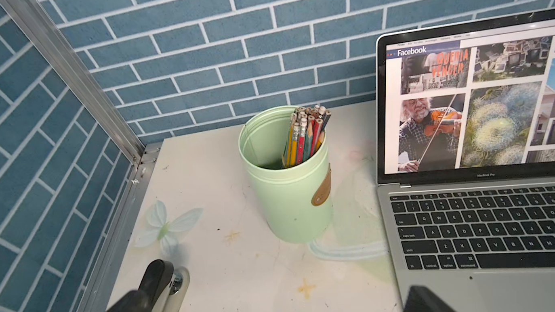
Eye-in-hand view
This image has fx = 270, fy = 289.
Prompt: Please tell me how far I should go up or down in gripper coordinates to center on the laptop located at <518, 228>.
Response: Shift 16.0 cm down.

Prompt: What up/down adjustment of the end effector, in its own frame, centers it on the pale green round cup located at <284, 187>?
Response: Move the gripper 9.8 cm down.

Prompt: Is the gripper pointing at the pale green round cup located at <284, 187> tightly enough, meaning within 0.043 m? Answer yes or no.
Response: No.

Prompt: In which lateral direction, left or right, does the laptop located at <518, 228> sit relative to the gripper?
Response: I'd say right.

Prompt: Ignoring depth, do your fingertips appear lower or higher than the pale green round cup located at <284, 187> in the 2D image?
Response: The fingertips are lower in the 2D image.

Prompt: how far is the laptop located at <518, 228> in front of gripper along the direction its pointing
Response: Approx. 19.5 cm.

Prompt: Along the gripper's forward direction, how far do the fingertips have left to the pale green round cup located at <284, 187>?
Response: Roughly 18.9 cm.

